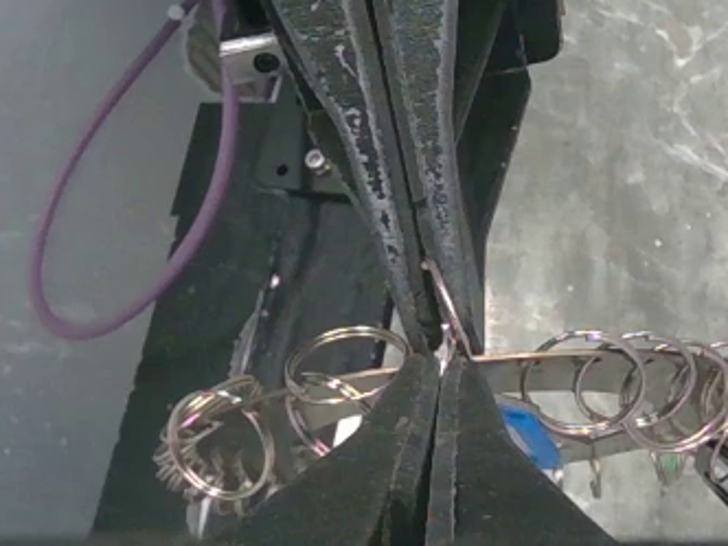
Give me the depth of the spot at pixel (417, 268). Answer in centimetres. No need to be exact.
It's roughly 16 cm from the lens.

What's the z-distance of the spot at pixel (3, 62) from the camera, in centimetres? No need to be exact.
Around 58 cm.

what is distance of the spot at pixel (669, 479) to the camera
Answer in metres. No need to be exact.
Maybe 0.38 m.

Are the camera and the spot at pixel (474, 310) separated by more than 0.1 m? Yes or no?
Yes

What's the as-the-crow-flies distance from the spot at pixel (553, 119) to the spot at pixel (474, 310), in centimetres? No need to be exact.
Somewhere around 31 cm.

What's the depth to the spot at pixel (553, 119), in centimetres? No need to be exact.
46 cm from the camera.

